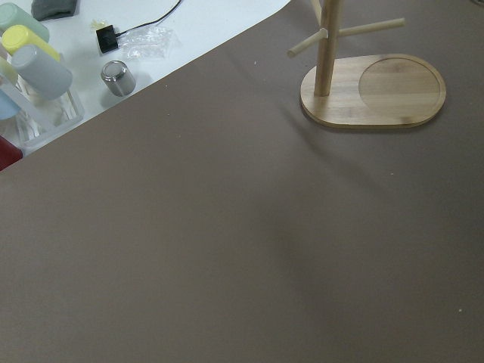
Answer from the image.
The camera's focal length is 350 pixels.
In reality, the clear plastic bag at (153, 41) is 13 centimetres wide.
